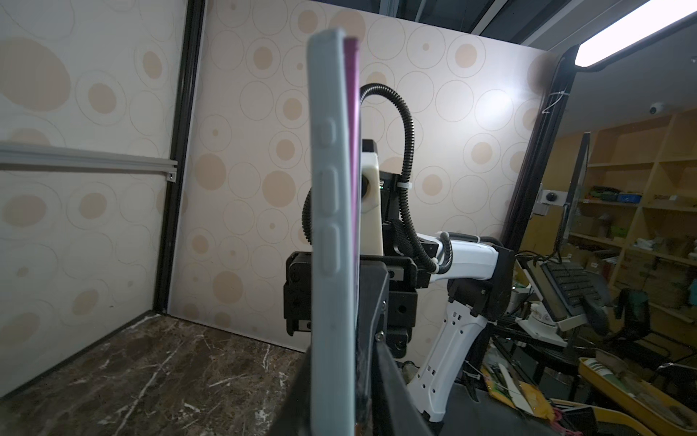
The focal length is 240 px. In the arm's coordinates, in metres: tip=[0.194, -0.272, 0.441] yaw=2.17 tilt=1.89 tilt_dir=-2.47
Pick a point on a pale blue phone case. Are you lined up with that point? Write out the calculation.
Pale blue phone case: at (327, 226)
Spot straight below the gripper: below the image
Offset right in the image ≈ -0.015 m
Offset up in the image ≈ -0.031 m (measured in the arm's xy plane; from this camera angle, the point appears above the landing spot)
Image right, in the arm's axes = (cos(yaw), sin(yaw)) = (cos(2.17), sin(2.17)) = (-0.564, 0.826)
Image up, in the arm's axes = (-sin(yaw), cos(yaw)) = (-0.826, -0.564)
Move = offset right × image right + offset up × image up = -0.015 × (-0.564, 0.826) + (-0.031) × (-0.826, -0.564) = (0.034, 0.005) m
Target = tip + move = (0.194, -0.272) + (0.034, 0.005) = (0.228, -0.267) m
Length of the move = √(0.034² + 0.005²) = 0.034 m
Lined up (within 0.02 m)? 0.034 ≥ 0.02, so no
